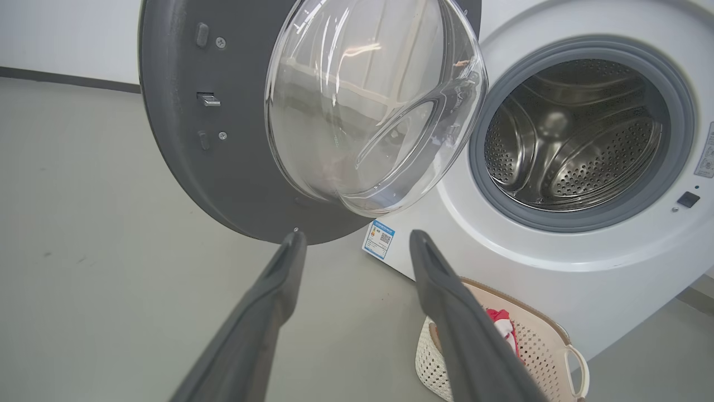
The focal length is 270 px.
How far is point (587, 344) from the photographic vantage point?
22.49 inches

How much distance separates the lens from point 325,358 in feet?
1.730

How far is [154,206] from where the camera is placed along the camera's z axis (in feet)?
2.206

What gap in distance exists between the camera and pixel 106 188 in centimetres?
66.4

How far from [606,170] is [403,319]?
20.34 inches

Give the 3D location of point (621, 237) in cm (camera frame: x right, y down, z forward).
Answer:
(50.2, 4.5, 49.2)

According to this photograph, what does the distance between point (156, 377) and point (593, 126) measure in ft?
2.888

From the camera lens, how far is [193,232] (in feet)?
2.137

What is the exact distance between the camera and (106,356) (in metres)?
0.414

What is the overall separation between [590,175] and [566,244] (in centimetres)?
14.6

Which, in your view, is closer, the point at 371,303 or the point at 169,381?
the point at 169,381

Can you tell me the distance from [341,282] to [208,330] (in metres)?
0.299

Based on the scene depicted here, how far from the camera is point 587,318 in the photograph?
553 millimetres

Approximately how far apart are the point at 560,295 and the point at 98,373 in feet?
2.839

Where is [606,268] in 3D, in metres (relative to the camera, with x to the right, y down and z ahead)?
(0.489, 0.107, 0.512)

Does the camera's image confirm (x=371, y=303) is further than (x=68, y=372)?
Yes

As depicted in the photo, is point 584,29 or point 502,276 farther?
point 502,276

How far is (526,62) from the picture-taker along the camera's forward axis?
0.464 meters

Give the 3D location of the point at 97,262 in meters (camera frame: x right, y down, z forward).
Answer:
(-0.526, 0.098, 0.523)

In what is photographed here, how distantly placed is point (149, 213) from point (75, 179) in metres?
0.226

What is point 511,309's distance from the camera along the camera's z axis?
0.624 metres
